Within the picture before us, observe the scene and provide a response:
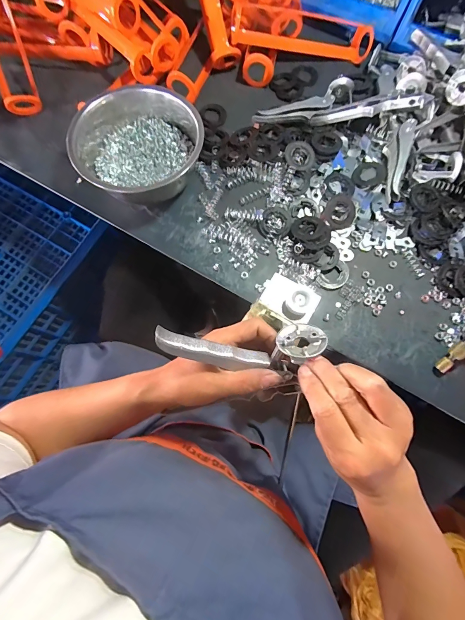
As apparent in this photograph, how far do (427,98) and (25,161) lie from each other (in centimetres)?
64.1

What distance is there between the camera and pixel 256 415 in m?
0.569

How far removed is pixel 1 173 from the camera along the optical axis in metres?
0.740

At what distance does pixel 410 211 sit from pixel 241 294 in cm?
28.6

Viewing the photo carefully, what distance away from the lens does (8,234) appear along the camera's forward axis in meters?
0.704

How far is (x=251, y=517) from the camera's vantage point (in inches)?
10.32

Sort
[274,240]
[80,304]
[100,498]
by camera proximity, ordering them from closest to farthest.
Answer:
[100,498]
[274,240]
[80,304]

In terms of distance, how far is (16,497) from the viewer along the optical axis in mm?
202

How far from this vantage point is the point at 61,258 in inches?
26.67

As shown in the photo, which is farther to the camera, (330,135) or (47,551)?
(330,135)

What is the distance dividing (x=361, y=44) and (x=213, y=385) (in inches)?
26.52

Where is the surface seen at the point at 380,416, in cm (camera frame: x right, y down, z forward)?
(10.9, 7.8, 22.9)

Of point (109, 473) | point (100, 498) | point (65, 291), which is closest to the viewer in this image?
point (100, 498)

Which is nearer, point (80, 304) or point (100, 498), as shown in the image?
point (100, 498)

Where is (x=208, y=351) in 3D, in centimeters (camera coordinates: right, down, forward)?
(-2.1, 3.6, 27.1)

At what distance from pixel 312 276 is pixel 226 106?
365 mm

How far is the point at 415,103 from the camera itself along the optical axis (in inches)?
18.58

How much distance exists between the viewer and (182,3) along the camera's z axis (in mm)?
614

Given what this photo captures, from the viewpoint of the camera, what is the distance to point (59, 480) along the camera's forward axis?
0.234 meters

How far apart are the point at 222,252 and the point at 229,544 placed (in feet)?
1.140

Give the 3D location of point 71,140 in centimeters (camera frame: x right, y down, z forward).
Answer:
(-22.6, -23.9, 43.7)

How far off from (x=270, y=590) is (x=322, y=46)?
778 mm
